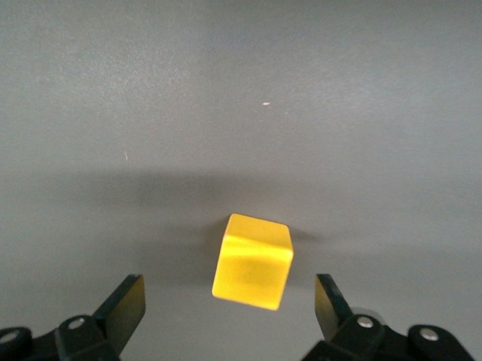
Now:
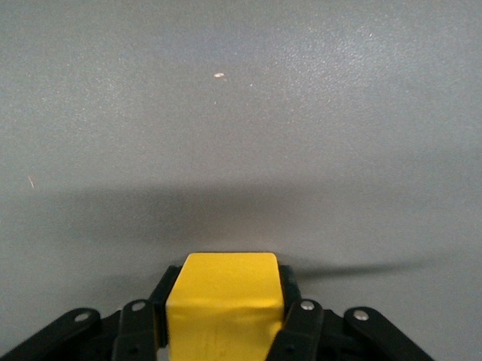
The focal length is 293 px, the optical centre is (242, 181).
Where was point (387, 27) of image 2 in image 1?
[378, 88]
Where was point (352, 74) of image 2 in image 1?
[352, 114]
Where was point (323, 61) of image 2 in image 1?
[334, 104]
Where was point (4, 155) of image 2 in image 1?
[112, 136]
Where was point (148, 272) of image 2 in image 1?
[198, 227]
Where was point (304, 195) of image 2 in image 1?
[310, 189]
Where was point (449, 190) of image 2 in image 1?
[403, 198]
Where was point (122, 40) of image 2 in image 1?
[205, 71]
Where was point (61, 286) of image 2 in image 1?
[136, 229]
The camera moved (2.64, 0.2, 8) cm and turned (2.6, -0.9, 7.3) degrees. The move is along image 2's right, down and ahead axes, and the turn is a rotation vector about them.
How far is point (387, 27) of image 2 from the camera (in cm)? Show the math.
Same point in image 1: (378, 88)
Lens distortion: small
Without the rotation = (378, 88) rotated by (-2.6, 0.9, -7.3) degrees = (370, 85)
Disparity in y = 85 - 27 = 58 px
Pixels from centre = 85 - 181 = -96 px
Depth = (focal length * move down - pixels from centre * move ahead) / disparity = (293 * 0.2 - (-96) * 8) / 58 = (58.6 - (-768)) / 58 = 826.6 / 58 = 14.3 cm
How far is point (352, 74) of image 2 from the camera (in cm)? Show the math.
Same point in image 1: (352, 114)
Lens distortion: small
Without the rotation = (352, 114) rotated by (-2.6, 0.9, -7.3) degrees = (348, 114)
Disparity in y = 114 - 74 = 40 px
Pixels from centre = 114 - 181 = -67 px
Depth = (focal length * move down - pixels from centre * move ahead) / disparity = (293 * 0.2 - (-67) * 8) / 40 = (58.6 - (-536)) / 40 = 594.6 / 40 = 14.9 cm
